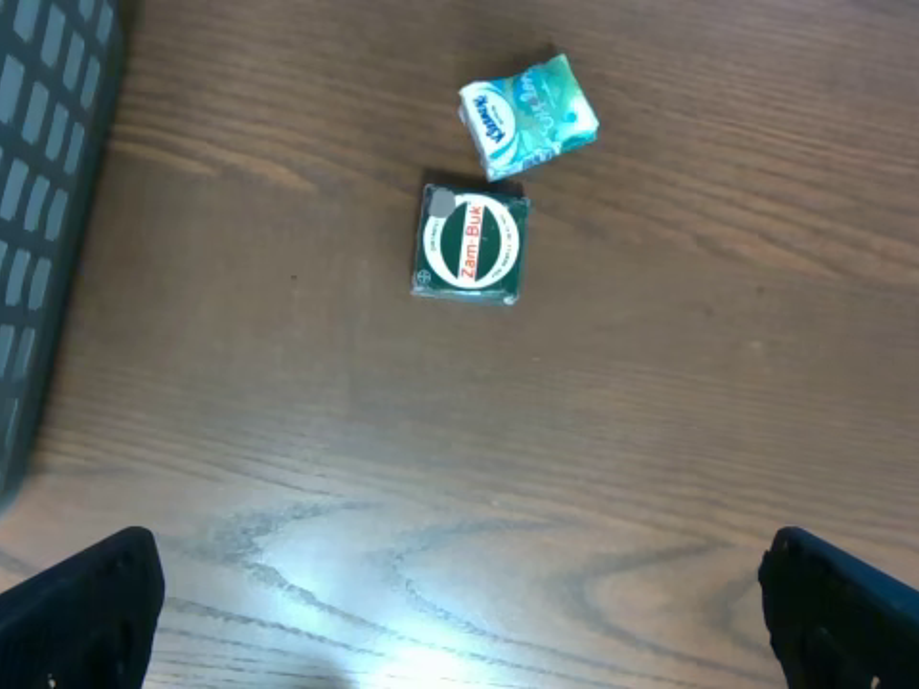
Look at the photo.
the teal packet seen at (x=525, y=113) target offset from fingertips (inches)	right 1.5, then up 1.4, then forward 12.2
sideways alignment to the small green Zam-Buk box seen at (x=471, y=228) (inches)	right 0.3
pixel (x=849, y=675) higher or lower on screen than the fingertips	lower
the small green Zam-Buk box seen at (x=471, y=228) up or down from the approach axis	down
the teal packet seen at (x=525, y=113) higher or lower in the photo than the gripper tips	higher
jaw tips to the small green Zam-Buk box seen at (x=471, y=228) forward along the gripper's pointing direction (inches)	11.2
